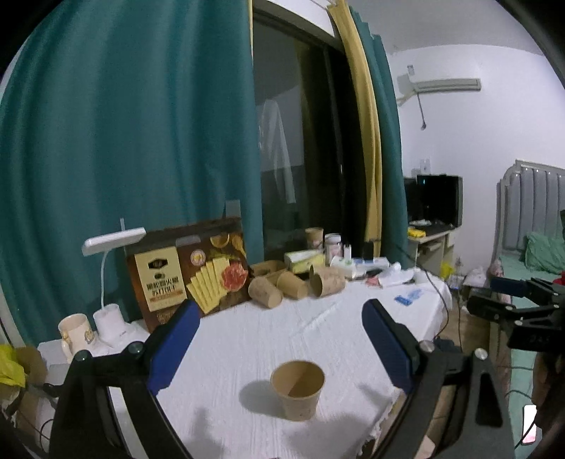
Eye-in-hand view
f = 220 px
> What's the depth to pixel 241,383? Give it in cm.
33.0
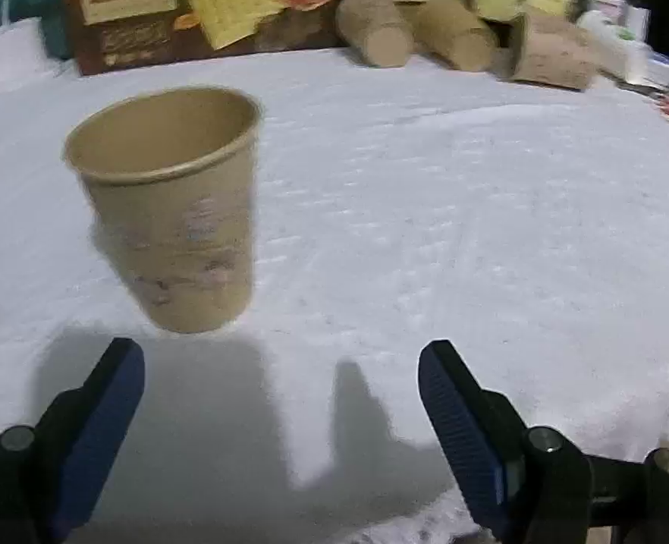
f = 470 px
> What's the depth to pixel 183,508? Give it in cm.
14.3
